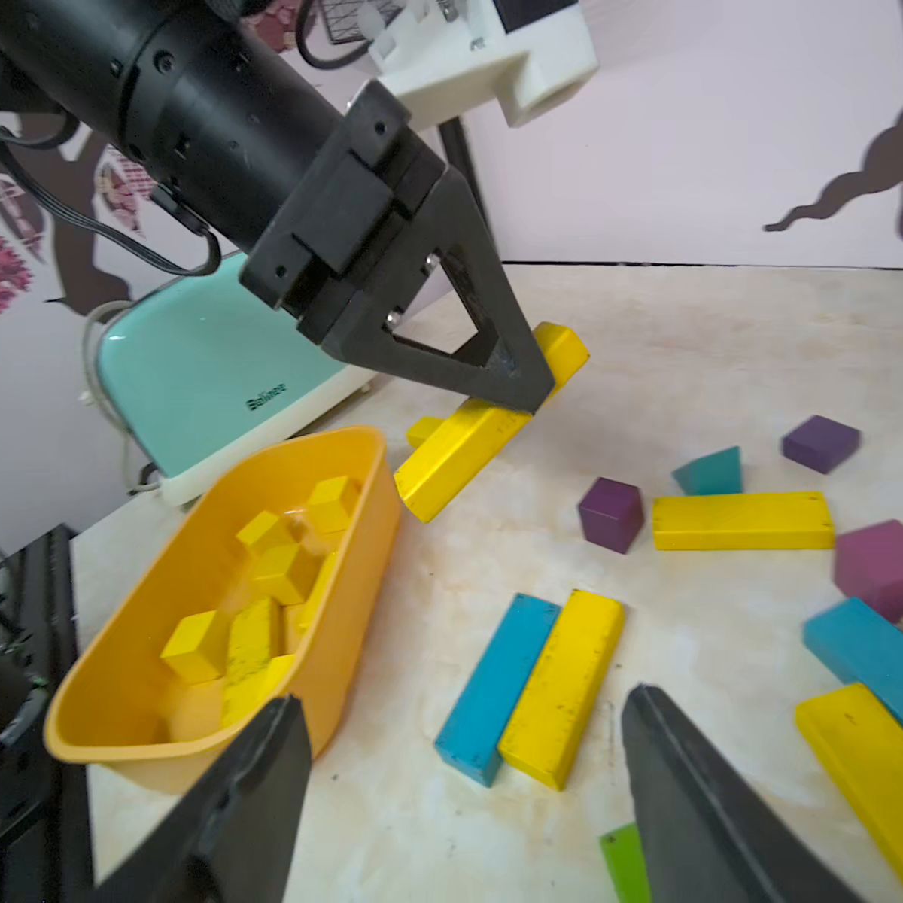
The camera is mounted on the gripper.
Query: Working up from the photo's lower edge, would the blue bar at pixel (499, 688) be met sooner than the long yellow bar at pixel (457, 461)?
Result: yes
Query: Starting a slow upward pan at the bottom of the picture, which would a viewer see before the other: the blue bar at pixel (499, 688) or the long yellow bar at pixel (457, 461)?
Result: the blue bar
